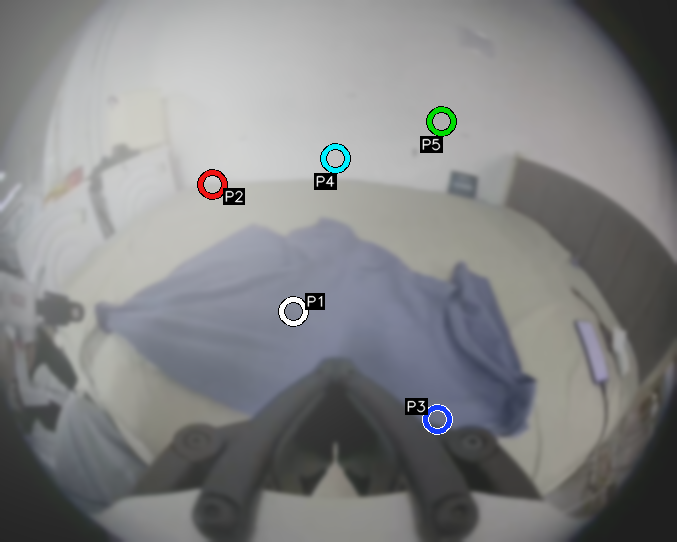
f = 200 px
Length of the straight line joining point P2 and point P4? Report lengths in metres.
Around 0.787 m.

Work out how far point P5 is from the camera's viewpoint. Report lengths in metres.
Around 0.751 m.

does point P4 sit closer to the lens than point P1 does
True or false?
False.

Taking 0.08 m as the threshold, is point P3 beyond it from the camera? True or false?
True.

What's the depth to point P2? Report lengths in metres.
Around 1.036 m.

